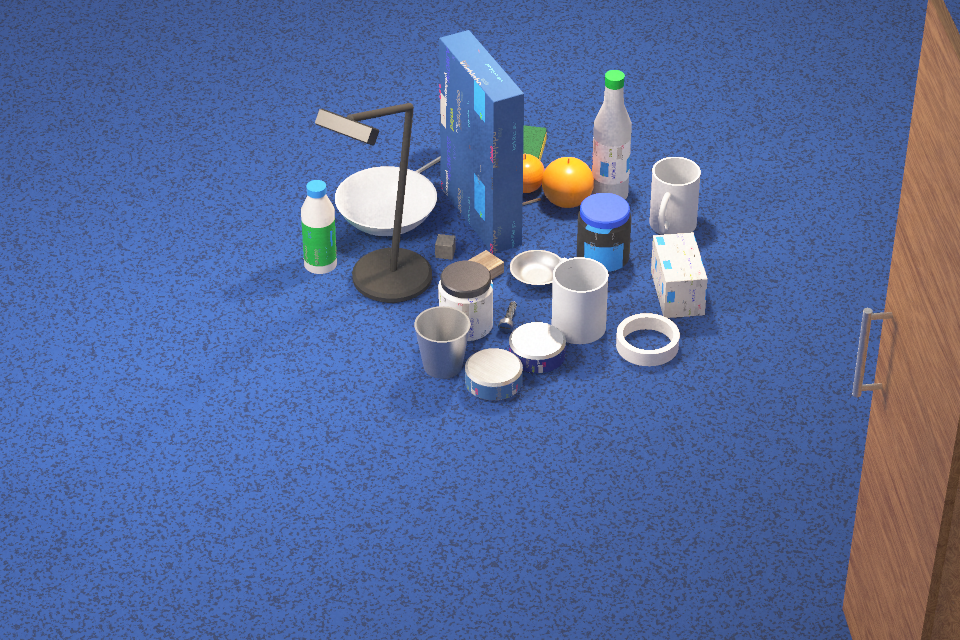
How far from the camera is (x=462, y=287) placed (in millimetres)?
3617

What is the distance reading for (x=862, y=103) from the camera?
4.149 metres

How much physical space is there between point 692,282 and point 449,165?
0.472m

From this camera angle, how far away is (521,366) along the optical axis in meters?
3.583

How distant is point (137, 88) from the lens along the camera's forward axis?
4182 millimetres

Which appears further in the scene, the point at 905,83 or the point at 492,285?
the point at 905,83

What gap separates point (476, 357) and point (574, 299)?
6.70 inches

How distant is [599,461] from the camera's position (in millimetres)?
3477

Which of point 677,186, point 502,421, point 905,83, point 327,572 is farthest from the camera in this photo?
point 905,83

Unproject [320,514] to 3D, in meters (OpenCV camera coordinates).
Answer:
(-0.222, 0.271, 3.395)

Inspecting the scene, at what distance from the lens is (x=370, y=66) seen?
166.65 inches

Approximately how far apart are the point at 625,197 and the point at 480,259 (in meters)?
0.298

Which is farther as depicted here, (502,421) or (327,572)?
(502,421)

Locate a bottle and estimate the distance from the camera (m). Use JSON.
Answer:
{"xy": [612, 140], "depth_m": 3.852}

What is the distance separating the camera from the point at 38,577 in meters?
3.303

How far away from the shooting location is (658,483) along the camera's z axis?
3443 millimetres

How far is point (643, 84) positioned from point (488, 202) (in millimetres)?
534

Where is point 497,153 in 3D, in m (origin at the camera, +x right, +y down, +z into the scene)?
(0.027, -0.254, 3.713)
